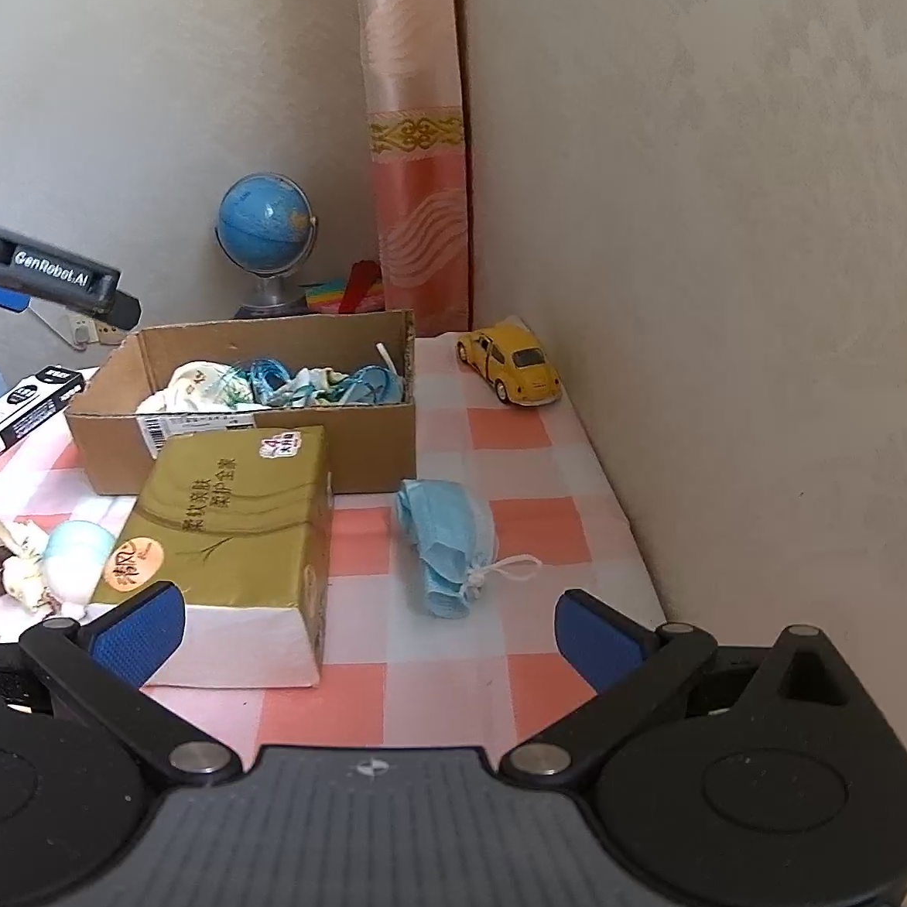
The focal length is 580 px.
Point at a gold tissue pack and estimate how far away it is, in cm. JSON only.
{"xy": [236, 531], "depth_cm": 24.8}
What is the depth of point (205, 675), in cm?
24.0
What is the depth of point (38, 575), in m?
0.29
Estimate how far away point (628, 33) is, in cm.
22.9
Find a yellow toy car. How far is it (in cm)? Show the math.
Position in the image: (511, 363)
Edge pixels: (490, 387), (537, 340)
Apparent span = sqrt((537 - 490)^2 + (387 - 340)^2) = 66 px
Actual span: about 5.3 cm
Distance = focal length * actual span / apparent span = 580 * 5.3 / 66 = 46.6 cm
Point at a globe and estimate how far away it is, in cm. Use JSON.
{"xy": [263, 224], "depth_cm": 105.8}
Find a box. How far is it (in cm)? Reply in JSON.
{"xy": [253, 453], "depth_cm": 29.8}
